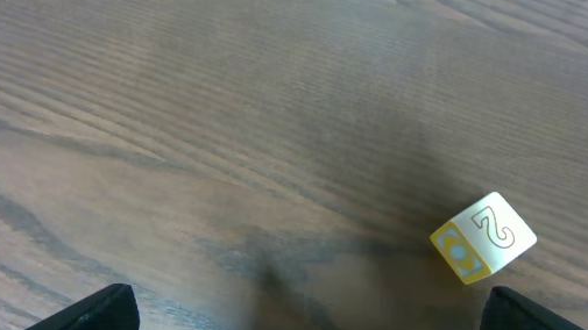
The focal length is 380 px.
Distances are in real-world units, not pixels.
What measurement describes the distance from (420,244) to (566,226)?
3.37 inches

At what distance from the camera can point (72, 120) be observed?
0.752 feet

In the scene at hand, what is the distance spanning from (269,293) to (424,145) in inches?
4.91

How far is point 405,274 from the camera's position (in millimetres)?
191

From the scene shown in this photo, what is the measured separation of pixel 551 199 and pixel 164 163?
0.223 metres

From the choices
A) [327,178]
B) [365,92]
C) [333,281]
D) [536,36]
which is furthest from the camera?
[536,36]

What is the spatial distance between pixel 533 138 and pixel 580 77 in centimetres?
7.1

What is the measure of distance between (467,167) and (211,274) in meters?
0.157

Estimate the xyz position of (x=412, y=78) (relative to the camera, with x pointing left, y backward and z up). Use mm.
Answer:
(-79, -250, 58)

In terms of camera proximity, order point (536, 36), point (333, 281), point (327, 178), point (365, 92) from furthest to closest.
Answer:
point (536, 36)
point (365, 92)
point (327, 178)
point (333, 281)

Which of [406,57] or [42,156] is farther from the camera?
[406,57]

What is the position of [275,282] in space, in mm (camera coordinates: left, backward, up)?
(9, -188, -59)

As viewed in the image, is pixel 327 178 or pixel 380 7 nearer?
pixel 327 178

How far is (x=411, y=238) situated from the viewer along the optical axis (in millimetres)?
200

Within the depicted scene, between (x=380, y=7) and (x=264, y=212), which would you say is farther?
(x=380, y=7)

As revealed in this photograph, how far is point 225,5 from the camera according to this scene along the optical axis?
278 mm

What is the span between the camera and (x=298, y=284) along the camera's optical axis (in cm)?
18.8

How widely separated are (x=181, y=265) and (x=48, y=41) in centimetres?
18.4

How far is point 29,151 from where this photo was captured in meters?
0.219

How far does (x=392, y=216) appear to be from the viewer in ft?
0.674

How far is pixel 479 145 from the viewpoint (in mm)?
227

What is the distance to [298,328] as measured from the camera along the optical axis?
0.585 feet

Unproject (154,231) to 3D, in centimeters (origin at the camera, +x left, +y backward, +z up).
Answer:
(7.3, -19.9, -3.5)
